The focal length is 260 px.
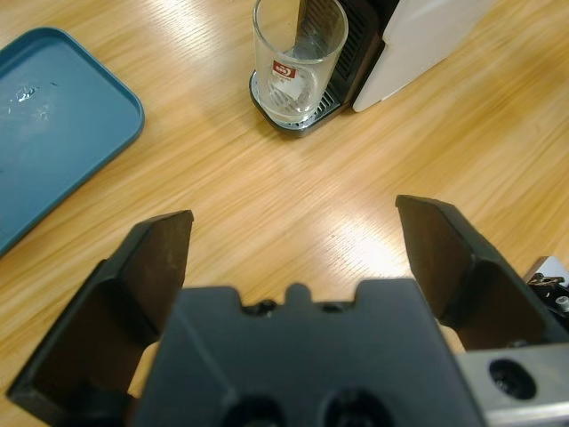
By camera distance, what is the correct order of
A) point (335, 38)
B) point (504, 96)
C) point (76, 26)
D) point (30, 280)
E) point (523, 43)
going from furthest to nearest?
point (523, 43), point (504, 96), point (76, 26), point (30, 280), point (335, 38)

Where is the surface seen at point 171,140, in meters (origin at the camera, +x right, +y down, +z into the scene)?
(-0.123, -0.093, 0.272)

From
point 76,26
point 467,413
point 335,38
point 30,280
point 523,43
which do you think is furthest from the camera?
point 523,43

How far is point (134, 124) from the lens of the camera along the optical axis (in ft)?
0.876

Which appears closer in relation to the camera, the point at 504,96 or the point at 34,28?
the point at 34,28

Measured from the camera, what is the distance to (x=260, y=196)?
277 millimetres

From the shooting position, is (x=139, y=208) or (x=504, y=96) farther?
(x=504, y=96)

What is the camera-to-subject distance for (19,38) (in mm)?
252

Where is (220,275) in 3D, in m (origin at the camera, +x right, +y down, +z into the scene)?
(-0.069, 0.044, 0.258)

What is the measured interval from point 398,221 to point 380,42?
172 mm

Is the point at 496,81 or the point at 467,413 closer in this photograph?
the point at 467,413

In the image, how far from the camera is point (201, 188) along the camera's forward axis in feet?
0.883

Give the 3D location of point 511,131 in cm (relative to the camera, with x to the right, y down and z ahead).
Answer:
(28.8, -13.0, 33.9)

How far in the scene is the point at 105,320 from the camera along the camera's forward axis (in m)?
0.072

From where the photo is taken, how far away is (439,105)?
329 millimetres

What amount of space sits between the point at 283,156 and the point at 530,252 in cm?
31.5

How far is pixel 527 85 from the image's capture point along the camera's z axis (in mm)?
358

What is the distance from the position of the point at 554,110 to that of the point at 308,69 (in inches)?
15.53

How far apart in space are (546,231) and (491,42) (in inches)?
10.71

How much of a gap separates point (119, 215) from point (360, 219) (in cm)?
24.4

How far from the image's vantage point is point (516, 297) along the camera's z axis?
6.6cm

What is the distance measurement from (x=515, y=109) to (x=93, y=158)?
20.03 inches

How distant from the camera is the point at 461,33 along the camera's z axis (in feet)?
0.952
